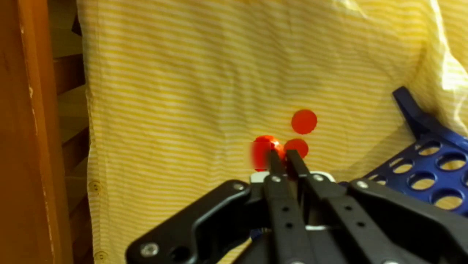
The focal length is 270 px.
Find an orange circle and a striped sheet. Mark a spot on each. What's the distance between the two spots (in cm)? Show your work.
Orange circle: pixel (304, 117), depth ~ 33.3 cm
Striped sheet: pixel (207, 68), depth ~ 29.7 cm
Offset across the image ~ 12.9 cm
Depth offset = 33.3 - 29.7 = 3.6 cm
Total distance = sqrt(offset across the image**2 + depth offset**2) = sqrt(12.9**2 + 3.6**2) = 13.4 cm
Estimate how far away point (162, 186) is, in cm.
34.7
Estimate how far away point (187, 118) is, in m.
0.319
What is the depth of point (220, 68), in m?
0.297
